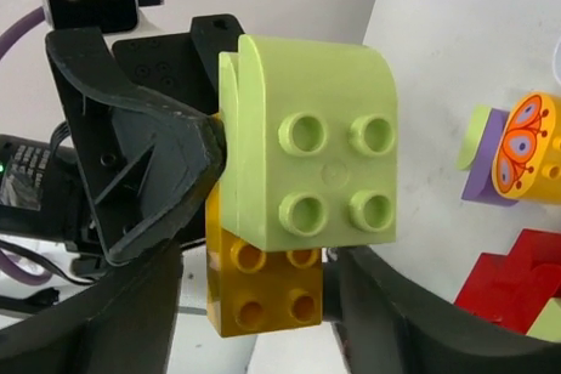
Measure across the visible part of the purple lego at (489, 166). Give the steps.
True size ~ 5.6 cm
Edge pixels: (489, 117), (489, 203)
Size in pixels = 203 - 117 = 86 px
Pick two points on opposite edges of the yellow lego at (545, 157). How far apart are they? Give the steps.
True size ~ 5.8 cm
Edge pixels: (535, 199), (560, 97)
Size in pixels = sqrt((560 - 535)**2 + (199 - 97)**2) = 105 px
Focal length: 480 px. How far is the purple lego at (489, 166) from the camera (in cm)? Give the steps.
Depth = focal length * true size / size in pixels = 480 * 5.6 / 86 = 31.3 cm
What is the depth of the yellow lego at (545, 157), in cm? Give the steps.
Depth = focal length * true size / size in pixels = 480 * 5.8 / 105 = 26.5 cm
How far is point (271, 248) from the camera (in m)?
0.106
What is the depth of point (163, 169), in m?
0.153
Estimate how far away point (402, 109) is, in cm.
49.7
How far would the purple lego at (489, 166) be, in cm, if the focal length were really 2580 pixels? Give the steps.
Depth = focal length * true size / size in pixels = 2580 * 5.6 / 86 = 168.0 cm
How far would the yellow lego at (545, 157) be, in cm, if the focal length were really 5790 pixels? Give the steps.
Depth = focal length * true size / size in pixels = 5790 * 5.8 / 105 = 319.8 cm
